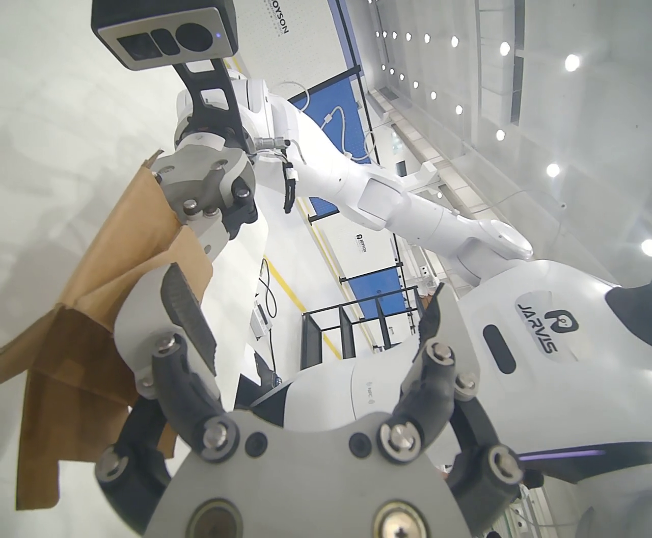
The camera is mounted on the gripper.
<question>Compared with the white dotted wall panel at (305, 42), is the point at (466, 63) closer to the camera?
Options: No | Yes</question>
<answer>No</answer>
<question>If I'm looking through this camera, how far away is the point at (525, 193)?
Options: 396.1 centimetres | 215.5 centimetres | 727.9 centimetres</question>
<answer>396.1 centimetres</answer>
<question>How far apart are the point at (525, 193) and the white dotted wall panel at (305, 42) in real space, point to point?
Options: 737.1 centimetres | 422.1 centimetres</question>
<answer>422.1 centimetres</answer>
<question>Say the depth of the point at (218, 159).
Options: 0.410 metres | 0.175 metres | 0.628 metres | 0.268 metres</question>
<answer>0.175 metres</answer>
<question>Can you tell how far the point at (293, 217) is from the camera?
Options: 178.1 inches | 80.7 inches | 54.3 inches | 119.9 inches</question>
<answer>119.9 inches</answer>
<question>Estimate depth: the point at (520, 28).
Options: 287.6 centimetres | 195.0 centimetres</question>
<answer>287.6 centimetres</answer>
